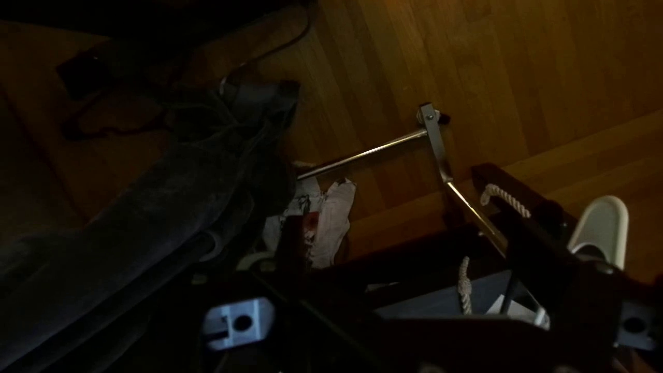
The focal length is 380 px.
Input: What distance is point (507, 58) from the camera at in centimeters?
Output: 92.3 cm
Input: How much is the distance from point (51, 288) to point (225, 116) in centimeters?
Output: 59.7 cm
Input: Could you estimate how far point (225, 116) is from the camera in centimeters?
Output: 86.4 cm
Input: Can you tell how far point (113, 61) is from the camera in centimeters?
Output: 80.7 cm
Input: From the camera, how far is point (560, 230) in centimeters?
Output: 58.8 cm
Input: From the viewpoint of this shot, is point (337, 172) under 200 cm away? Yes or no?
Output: Yes
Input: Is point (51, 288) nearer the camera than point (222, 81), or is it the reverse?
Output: Point (51, 288)
